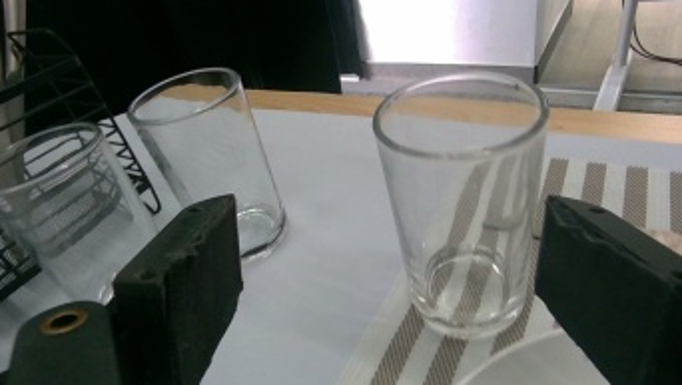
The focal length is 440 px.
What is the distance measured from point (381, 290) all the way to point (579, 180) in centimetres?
14.7

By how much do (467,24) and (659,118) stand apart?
1.475 meters

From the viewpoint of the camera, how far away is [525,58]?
5.352ft

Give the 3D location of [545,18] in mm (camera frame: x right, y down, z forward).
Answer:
(784, -665, 1643)

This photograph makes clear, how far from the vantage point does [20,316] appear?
288 millimetres

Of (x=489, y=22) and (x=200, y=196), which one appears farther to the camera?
(x=489, y=22)

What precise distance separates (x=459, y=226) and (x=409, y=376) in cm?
8.4

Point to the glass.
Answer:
(461,202)

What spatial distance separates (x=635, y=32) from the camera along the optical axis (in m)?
1.732

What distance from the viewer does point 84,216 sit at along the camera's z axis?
207 mm

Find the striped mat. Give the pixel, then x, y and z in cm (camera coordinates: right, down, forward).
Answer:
(627, 192), at (17.2, 0.0, 25.5)

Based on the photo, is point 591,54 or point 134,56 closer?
point 134,56

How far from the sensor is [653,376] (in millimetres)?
69

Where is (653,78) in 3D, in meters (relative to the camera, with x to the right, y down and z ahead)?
(1.099, -0.400, 1.495)

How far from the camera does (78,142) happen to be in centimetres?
23.5

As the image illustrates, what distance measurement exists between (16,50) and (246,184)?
205 mm

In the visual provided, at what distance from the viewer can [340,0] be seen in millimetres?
1841

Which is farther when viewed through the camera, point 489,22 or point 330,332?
point 489,22

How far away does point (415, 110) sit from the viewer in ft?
0.600
